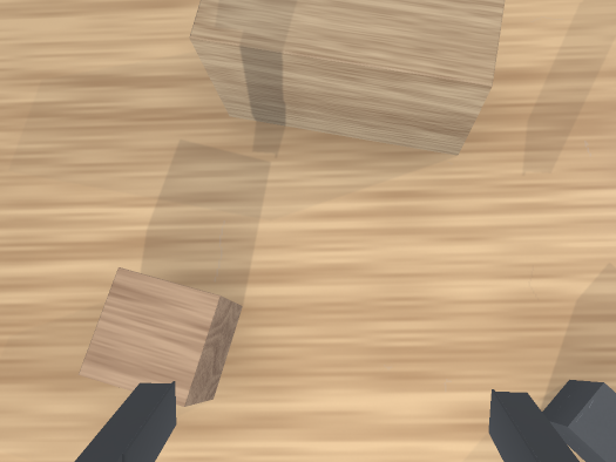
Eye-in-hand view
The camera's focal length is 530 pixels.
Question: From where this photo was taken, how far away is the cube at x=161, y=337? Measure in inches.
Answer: 7.8 in or so.

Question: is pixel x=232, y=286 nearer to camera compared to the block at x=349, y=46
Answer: No.

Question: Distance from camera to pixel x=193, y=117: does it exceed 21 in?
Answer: No.

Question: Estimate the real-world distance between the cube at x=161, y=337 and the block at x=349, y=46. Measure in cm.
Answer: Estimated: 12.6 cm.

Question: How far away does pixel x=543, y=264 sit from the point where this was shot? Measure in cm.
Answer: The depth is 23.2 cm.

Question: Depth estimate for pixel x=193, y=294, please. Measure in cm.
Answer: 20.1 cm or so.

